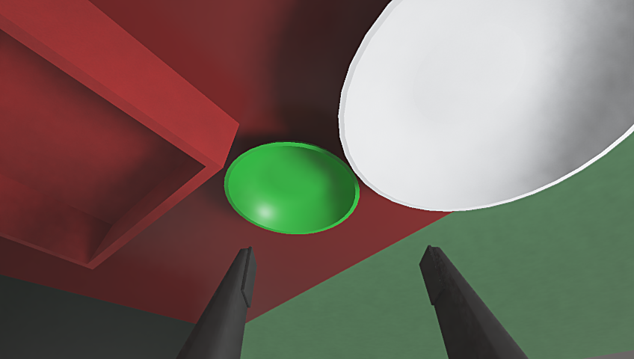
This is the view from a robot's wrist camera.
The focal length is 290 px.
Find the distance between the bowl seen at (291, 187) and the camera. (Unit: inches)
The depth is 9.7 in.
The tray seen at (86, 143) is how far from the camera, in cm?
Roughly 21.9 cm.
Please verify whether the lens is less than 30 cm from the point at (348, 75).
Yes.
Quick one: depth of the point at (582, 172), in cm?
119.9 cm or so.
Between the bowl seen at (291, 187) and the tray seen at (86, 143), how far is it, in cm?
Approximately 16.1 cm.
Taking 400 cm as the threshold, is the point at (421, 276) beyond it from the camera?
No.
